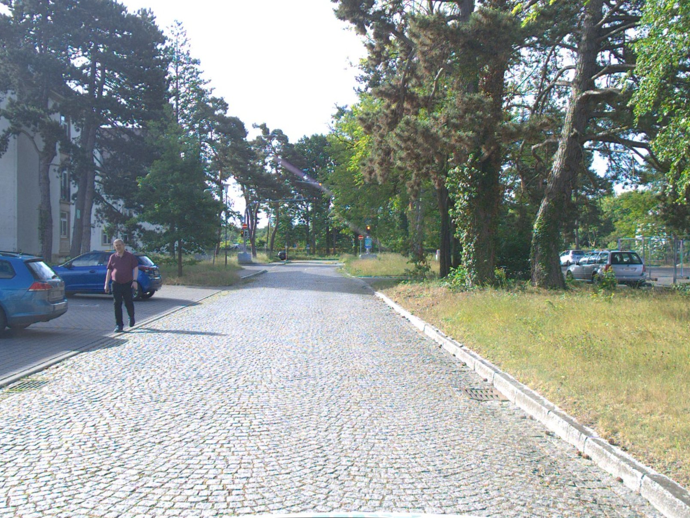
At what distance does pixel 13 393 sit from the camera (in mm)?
8012

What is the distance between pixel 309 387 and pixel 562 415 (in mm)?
2778

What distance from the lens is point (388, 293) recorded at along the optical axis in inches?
895

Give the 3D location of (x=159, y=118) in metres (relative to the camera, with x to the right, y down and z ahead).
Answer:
(-10.71, -7.72, 40.01)

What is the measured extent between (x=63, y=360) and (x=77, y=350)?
1095 mm

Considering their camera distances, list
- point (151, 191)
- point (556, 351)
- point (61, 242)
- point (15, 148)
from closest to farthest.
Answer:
point (556, 351) < point (151, 191) < point (15, 148) < point (61, 242)

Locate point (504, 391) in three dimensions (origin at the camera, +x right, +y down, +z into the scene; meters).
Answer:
(1.88, 1.48, 8.25)

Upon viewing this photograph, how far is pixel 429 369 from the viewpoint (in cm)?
936

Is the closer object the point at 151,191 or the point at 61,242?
the point at 151,191

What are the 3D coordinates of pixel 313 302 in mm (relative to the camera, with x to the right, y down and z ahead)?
(-924, 1214, 20502)

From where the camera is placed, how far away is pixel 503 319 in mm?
12182

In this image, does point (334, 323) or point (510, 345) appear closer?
point (510, 345)

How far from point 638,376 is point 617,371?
2.29 feet

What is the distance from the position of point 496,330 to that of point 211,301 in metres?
13.1

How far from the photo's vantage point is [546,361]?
8477mm

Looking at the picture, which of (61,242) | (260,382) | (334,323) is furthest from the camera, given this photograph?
(61,242)

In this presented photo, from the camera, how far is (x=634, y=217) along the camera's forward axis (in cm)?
6181

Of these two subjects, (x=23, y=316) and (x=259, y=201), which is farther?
(x=259, y=201)

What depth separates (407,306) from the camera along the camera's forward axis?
18.1m

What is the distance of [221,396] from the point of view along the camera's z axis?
7283mm

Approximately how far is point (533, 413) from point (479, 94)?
11392mm

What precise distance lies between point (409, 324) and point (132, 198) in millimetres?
28528

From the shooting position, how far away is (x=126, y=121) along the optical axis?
39562 mm
